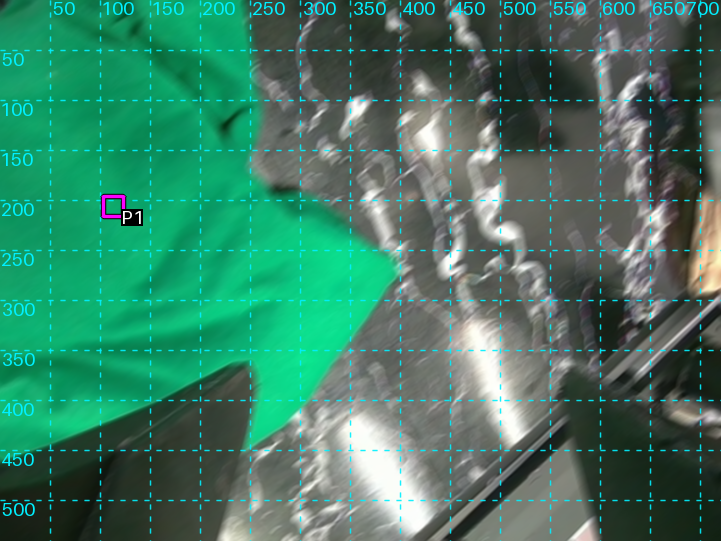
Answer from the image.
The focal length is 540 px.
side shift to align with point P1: Left by 0.11 m
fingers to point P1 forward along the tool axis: 0.07 m
